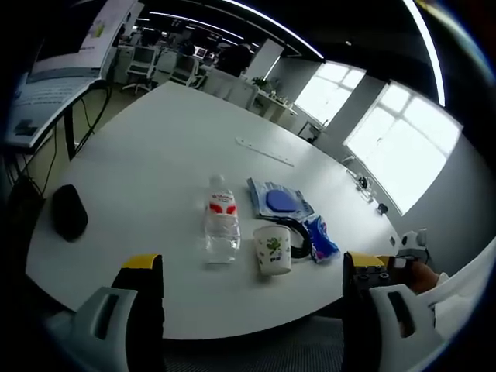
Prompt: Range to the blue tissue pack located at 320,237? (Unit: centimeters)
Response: 40.6 centimeters

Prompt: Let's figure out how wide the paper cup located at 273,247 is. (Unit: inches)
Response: 2.5 inches

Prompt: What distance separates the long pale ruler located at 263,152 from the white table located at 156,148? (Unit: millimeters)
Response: 432 millimeters

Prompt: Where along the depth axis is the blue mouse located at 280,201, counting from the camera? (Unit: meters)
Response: 0.452 meters

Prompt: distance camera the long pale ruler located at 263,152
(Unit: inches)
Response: 26.4 inches

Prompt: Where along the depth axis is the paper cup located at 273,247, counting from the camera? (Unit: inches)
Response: 10.3 inches

